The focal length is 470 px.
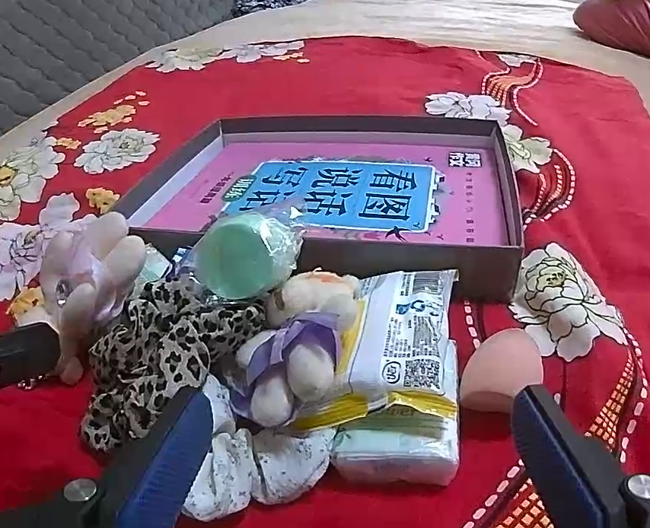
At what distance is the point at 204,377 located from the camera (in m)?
0.205

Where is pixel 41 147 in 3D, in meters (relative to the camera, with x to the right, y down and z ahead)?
(-0.371, -0.150, 0.514)

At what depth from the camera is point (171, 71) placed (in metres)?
0.721

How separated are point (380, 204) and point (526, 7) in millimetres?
1291

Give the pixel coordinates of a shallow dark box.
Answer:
[511, 223]

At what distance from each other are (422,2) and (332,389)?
1.377m

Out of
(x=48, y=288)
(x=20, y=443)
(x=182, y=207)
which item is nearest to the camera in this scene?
(x=20, y=443)

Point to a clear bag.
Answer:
(241, 257)

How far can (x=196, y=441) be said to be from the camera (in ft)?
0.360

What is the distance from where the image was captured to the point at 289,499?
18.3cm

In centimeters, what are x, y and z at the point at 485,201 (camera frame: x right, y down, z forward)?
(12.9, -5.1, 35.8)

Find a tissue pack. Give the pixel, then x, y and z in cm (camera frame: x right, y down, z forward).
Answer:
(409, 345), at (3.8, 3.7, 21.1)

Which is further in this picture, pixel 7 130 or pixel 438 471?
pixel 7 130

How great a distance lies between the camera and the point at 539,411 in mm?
97

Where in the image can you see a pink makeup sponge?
(500, 367)

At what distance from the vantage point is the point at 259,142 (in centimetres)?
49.9

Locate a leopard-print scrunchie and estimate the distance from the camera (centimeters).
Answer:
[157,352], 20.4 centimeters

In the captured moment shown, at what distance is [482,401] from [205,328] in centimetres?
13.3

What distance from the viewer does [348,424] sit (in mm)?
195

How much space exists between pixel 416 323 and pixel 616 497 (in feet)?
0.525

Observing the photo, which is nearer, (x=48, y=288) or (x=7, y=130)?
(x=48, y=288)

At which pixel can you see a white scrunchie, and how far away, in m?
[256,466], 0.189 m

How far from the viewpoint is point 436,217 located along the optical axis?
1.138ft
